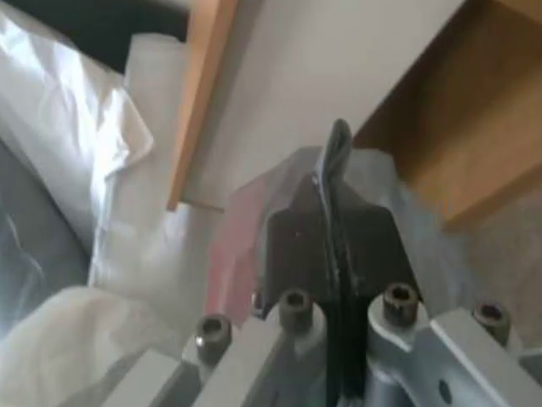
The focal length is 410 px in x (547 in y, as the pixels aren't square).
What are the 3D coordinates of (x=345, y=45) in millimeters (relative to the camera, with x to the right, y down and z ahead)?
(60, -96, 330)

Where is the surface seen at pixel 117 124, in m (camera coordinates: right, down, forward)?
(-0.233, -0.090, 0.634)

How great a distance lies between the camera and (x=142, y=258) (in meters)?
0.608

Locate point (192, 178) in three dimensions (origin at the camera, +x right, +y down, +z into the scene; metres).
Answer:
(-0.096, -0.023, 0.510)

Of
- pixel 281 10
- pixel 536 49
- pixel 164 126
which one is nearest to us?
pixel 281 10

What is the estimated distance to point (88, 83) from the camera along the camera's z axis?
67.3 cm

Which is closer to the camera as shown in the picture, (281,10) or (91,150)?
(281,10)

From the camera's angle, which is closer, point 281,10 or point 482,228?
point 281,10

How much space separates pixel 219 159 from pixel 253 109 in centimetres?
9.0

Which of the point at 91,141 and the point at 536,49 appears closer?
the point at 536,49

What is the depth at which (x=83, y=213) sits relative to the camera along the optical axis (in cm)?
72.3

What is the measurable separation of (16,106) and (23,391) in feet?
1.582

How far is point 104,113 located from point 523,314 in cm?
65.2

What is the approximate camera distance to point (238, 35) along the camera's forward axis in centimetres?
32.4

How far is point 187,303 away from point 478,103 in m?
0.464

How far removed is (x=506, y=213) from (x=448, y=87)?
0.557 feet

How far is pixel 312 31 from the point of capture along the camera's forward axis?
12.60 inches

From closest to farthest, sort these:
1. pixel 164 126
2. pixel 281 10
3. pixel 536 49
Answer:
pixel 281 10
pixel 536 49
pixel 164 126

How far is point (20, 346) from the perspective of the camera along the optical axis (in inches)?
13.71

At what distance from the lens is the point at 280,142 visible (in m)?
0.438

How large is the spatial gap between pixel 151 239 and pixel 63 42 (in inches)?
11.27

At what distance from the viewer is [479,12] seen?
0.587 m

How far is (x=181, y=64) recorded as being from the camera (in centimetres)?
72.7
